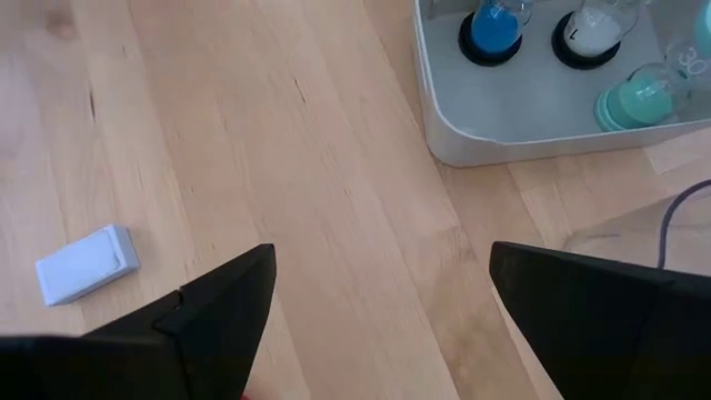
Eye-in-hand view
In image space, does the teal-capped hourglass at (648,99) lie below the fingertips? no
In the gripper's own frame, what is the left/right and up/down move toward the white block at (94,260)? left 7.7 inches, down 2.9 inches
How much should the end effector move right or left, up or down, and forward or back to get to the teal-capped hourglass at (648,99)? right 6.9 inches, up 1.4 inches, forward 5.5 inches
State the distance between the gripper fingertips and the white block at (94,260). 9.6 inches
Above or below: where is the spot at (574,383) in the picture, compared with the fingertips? below
